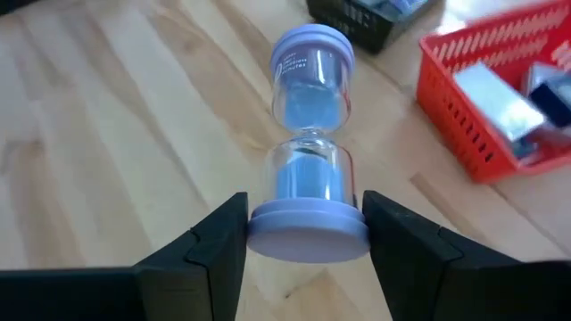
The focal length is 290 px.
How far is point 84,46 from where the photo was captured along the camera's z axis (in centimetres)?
29.7

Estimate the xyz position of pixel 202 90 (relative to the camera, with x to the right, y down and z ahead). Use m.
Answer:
(-0.073, -0.061, 0.263)

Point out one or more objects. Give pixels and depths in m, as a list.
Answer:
- lavender hourglass (307, 146): 0.103 m

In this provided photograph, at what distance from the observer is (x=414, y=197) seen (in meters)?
0.210

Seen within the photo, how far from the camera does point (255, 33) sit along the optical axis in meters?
0.292

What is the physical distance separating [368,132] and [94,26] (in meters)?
0.308

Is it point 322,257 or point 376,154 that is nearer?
point 322,257

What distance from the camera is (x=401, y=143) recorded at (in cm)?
23.0

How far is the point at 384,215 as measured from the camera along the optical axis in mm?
84

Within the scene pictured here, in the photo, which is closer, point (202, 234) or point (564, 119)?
point (202, 234)

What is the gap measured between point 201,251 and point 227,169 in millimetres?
164

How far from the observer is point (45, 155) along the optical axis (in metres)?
0.241

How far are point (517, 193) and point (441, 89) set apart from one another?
9.4cm

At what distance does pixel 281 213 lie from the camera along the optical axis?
87 mm

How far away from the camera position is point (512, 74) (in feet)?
0.815

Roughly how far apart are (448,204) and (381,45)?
0.146 m

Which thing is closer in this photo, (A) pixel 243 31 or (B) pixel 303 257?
(B) pixel 303 257

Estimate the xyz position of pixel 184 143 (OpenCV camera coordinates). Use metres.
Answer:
(-0.082, -0.012, 0.239)
